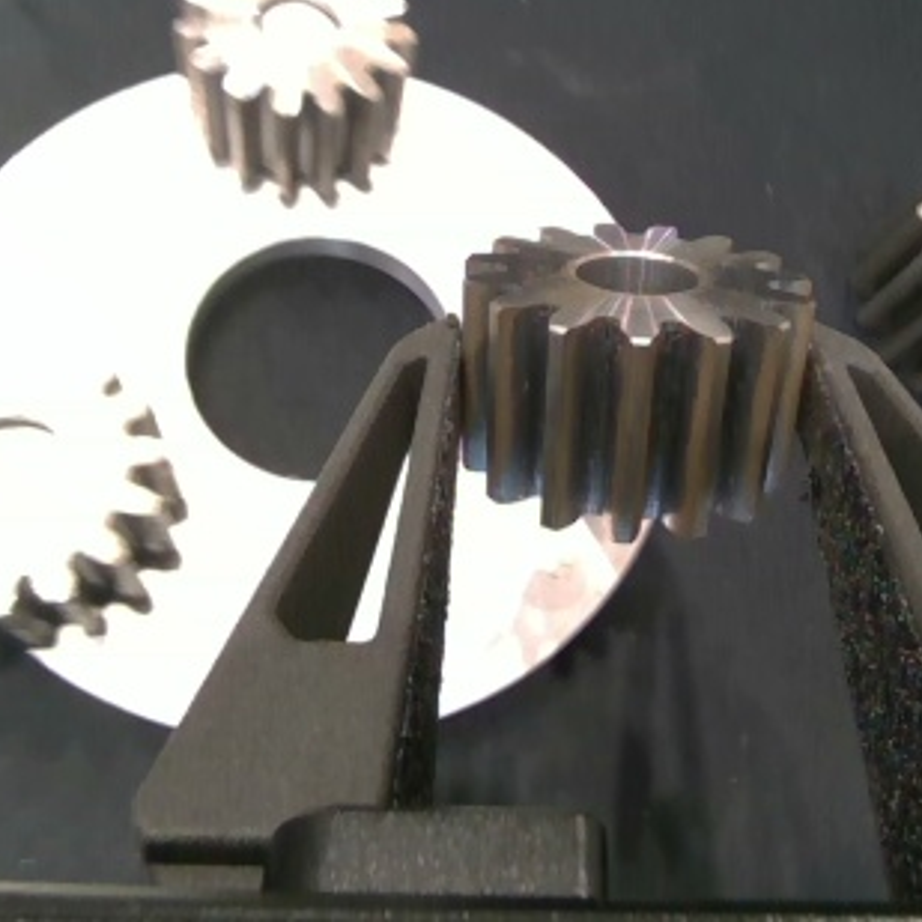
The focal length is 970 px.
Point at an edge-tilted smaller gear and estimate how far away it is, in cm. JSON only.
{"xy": [637, 326], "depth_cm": 10.6}
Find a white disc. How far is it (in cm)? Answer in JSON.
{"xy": [111, 231], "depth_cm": 17.9}
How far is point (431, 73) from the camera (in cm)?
22.1
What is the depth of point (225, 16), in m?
0.168
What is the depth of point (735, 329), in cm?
10.8
